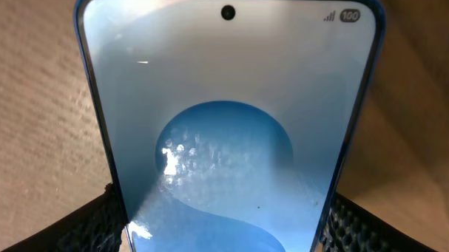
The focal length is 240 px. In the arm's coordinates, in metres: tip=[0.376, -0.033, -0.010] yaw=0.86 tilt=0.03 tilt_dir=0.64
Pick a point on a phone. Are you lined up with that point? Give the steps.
Phone: pixel (230, 68)
Where the gripper would land: (220, 204)
Offset right in the picture ~ 0.002 m
Offset up in the picture ~ 0.056 m
Picture right, in the arm's axes = (cos(yaw), sin(yaw)) = (cos(0.86), sin(0.86)) = (0.652, 0.758)
Picture up, in the arm's axes = (-sin(yaw), cos(yaw)) = (-0.758, 0.652)
Move = offset right * picture right + offset up * picture up = 0.002 * (0.652, 0.758) + 0.056 * (-0.758, 0.652) = (-0.041, 0.038) m
Target = tip + move = (0.376, -0.033) + (-0.041, 0.038) = (0.335, 0.005) m
Distance to move = sqrt((-0.041)**2 + 0.038**2) = 0.056 m
Lined up (within 0.02 m)? 0.056 >= 0.02, so no
